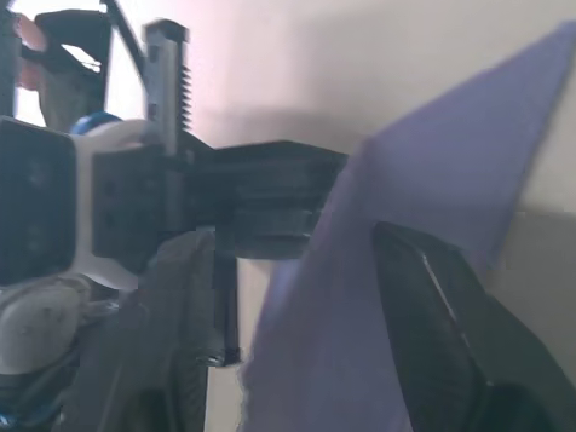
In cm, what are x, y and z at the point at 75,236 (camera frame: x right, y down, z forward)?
(-6.2, 0.6, 13.4)

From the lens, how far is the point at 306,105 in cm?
17.7

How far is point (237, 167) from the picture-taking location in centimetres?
13.7

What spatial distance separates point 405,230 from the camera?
85 mm

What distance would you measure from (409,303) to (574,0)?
0.213ft

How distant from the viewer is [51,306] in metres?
0.230

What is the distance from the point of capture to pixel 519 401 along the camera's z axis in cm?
6.0

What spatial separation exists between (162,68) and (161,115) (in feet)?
0.049

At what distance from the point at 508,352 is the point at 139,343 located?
0.158 feet

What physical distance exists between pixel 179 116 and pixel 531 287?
0.105 metres

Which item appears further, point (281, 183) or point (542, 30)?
point (281, 183)

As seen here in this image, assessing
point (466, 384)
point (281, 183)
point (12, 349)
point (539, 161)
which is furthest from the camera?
point (12, 349)

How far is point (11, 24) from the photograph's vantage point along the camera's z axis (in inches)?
5.18

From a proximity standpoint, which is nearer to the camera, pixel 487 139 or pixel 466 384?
pixel 466 384

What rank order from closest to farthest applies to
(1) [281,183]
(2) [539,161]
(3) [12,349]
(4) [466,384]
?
(4) [466,384]
(2) [539,161]
(1) [281,183]
(3) [12,349]

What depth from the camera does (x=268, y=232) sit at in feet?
0.441

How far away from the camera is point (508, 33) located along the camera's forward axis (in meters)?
0.098

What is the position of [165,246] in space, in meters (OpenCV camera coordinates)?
(-0.023, 0.006, 0.086)

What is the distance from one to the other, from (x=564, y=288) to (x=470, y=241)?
0.061 feet

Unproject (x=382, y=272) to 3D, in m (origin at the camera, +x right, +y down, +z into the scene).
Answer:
(0.017, 0.010, 0.089)

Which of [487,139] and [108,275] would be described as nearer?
[487,139]

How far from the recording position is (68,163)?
13.0 centimetres

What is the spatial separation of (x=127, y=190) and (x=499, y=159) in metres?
0.098
